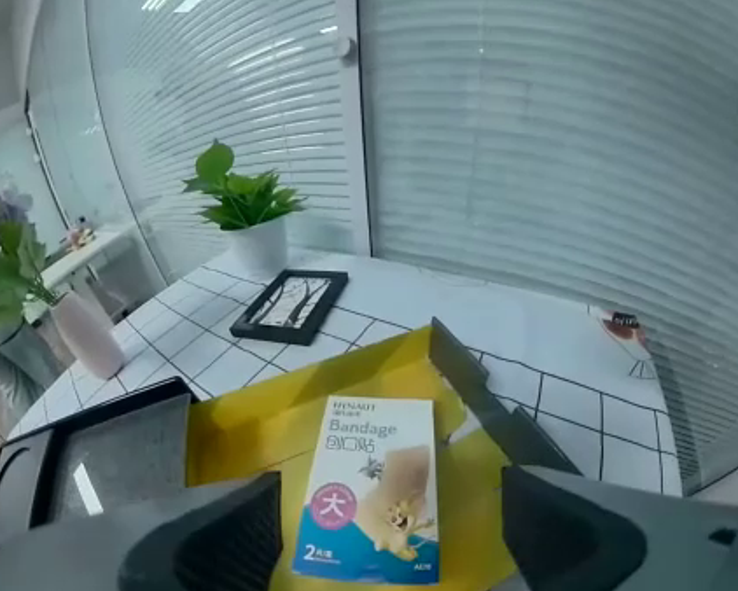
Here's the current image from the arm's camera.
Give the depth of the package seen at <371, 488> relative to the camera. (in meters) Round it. It's 0.14m away.
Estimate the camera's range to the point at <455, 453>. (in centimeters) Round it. Maybe 18cm.
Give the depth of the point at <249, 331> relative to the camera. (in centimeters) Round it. Estimated at 32cm.
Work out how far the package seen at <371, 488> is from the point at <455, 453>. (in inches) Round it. Roughly 3in.
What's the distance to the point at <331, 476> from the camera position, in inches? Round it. Somewhere near 6in.
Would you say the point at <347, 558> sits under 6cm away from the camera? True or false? False
